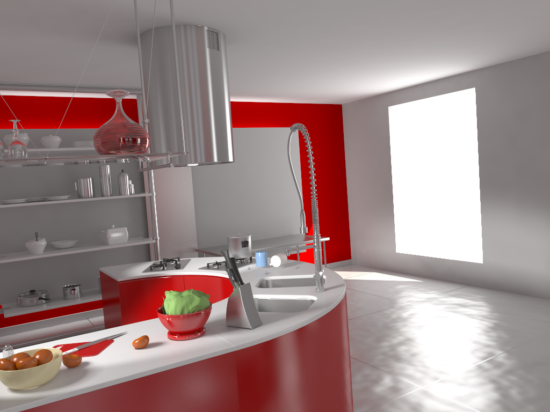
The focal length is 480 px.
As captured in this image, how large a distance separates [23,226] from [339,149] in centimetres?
465

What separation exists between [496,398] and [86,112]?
501cm

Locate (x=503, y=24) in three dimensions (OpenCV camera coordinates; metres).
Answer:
(1.82, -1.45, 3.80)

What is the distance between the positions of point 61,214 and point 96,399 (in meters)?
4.07

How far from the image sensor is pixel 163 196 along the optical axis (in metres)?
5.71

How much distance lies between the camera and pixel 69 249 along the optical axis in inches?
191

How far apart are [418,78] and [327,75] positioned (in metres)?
1.30

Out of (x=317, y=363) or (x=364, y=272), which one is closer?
(x=317, y=363)

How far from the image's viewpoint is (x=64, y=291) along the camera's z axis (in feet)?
16.0

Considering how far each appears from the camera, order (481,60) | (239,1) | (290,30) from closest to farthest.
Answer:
(239,1)
(290,30)
(481,60)

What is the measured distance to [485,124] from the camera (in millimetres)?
5534

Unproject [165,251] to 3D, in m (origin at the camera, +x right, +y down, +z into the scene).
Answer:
(-1.32, 0.55, 5.74)

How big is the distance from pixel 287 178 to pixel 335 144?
130cm

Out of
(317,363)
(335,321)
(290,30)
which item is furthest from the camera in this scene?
(290,30)

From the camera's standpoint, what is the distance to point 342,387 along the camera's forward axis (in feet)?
7.81

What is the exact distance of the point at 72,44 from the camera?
3531 millimetres

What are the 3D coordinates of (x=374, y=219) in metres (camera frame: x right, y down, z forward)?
(1.51, 0.20, 7.24)

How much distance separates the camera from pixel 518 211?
5299 millimetres

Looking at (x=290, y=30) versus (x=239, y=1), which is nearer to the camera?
(x=239, y=1)

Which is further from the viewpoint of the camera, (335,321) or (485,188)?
(485,188)

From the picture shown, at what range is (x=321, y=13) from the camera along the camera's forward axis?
324 centimetres

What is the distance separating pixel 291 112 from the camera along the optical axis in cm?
712

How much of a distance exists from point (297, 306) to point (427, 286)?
3.97m
